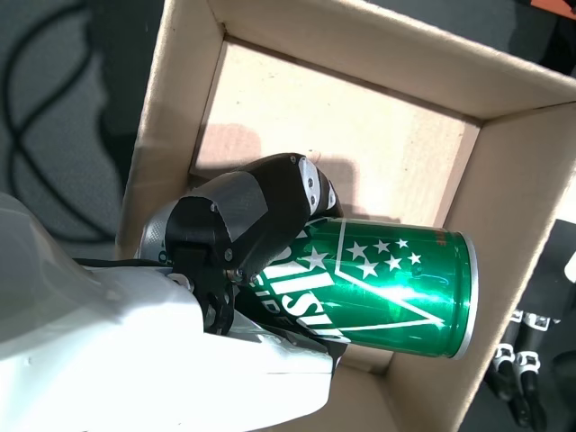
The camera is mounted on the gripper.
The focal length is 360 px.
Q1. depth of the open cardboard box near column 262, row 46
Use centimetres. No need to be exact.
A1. 23 cm

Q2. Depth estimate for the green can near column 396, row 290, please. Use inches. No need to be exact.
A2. 4 in

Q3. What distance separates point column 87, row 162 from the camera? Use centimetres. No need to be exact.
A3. 25 cm

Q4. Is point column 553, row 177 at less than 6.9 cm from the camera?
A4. nope

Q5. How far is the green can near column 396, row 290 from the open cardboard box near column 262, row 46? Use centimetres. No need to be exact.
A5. 19 cm

